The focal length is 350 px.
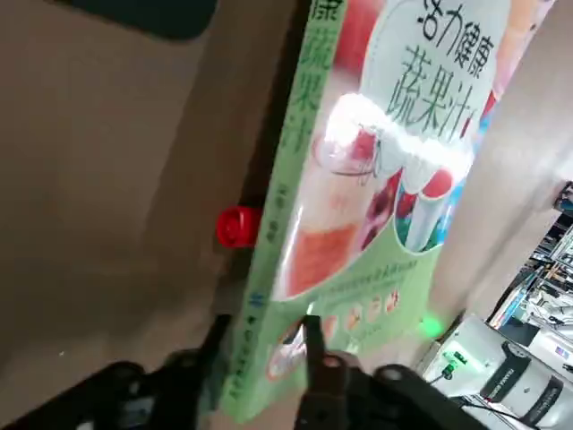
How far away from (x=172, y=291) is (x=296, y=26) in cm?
10.7

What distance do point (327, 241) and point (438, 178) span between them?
92 millimetres

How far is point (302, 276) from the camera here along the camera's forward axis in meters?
0.126

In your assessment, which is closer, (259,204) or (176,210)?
(176,210)

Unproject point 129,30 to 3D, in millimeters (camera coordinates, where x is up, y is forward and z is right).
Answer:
(46, 83, -38)

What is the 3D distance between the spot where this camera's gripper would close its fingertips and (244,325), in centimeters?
3.6

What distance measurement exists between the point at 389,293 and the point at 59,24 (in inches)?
7.19

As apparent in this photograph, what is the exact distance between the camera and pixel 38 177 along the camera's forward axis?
0.086m

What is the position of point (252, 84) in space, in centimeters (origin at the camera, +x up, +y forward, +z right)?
(4.4, 11.4, -1.2)

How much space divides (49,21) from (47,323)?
87mm

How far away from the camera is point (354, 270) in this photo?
15.6 centimetres

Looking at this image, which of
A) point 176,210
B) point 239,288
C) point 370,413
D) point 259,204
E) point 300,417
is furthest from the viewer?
point 239,288

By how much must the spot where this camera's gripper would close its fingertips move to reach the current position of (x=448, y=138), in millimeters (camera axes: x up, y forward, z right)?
(92, 19, 90)

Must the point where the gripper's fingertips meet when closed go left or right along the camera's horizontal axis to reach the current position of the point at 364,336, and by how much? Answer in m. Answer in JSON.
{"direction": "right", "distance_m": 0.052}

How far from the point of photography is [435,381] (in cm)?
75.7

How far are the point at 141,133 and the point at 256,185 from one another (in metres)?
0.052

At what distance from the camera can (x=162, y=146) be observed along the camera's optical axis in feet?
0.341

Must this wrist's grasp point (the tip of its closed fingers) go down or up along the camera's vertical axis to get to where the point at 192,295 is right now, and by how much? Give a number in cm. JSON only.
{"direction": "up", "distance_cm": 1.9}

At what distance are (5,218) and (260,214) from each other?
0.078 metres

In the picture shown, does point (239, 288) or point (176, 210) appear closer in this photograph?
point (176, 210)

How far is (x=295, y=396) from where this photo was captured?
297 millimetres

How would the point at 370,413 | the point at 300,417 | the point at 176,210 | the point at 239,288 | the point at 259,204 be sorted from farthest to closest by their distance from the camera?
the point at 239,288, the point at 259,204, the point at 176,210, the point at 370,413, the point at 300,417

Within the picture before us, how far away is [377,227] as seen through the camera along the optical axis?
0.156m

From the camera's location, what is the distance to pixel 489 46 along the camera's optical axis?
0.541 ft

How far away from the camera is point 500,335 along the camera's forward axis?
0.751 metres

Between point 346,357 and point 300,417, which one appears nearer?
point 300,417

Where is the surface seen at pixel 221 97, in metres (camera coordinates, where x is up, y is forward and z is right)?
(0.038, 0.109, -0.021)
